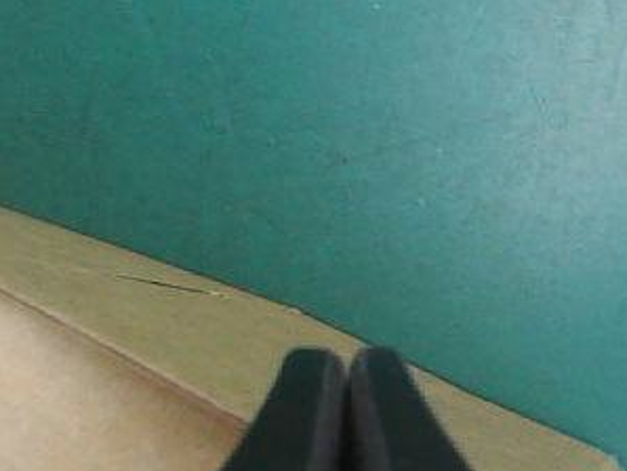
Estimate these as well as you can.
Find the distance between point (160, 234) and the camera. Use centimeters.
about 34.7 cm

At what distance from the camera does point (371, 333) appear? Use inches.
about 12.7 in

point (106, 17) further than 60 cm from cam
no

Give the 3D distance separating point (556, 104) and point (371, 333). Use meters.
about 0.090 m

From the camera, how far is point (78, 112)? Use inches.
about 14.1 in

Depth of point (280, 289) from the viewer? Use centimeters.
about 33.3 cm

